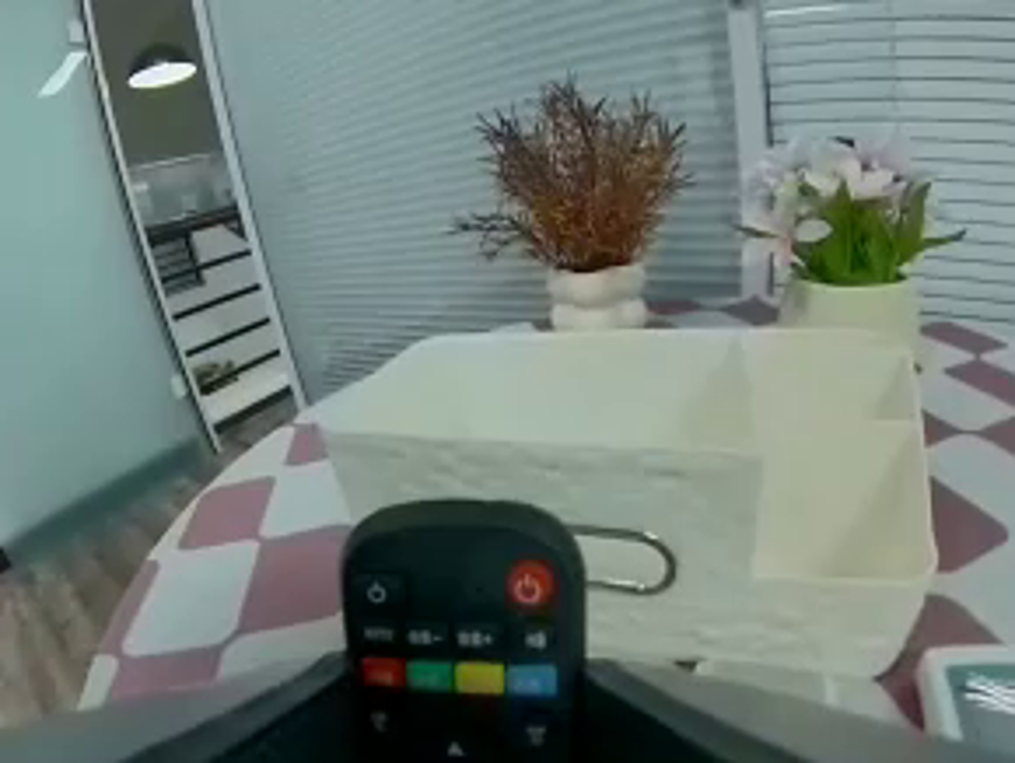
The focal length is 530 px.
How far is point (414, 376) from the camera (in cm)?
28.5
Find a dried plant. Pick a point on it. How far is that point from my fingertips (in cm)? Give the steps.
Where the fingertips would meet: pixel (444, 642), depth ≈ 10.7 cm
Dried plant: pixel (589, 176), depth ≈ 46.7 cm
Ahead = object depth - fingertip depth = 46.7 - 10.7 = 36.0 cm
Right of the fingertips ≈ 11.2 cm
Down from the fingertips ≈ -25.5 cm
Straight-line distance = √(ahead² + right² + down²) = √(36.0² + 11.2² + (-25.5)²) = 45.5 cm
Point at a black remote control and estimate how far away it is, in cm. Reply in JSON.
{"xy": [463, 600], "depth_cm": 9.1}
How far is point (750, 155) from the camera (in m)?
0.554
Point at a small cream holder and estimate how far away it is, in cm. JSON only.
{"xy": [736, 481], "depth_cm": 15.1}
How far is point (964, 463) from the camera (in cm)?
26.0
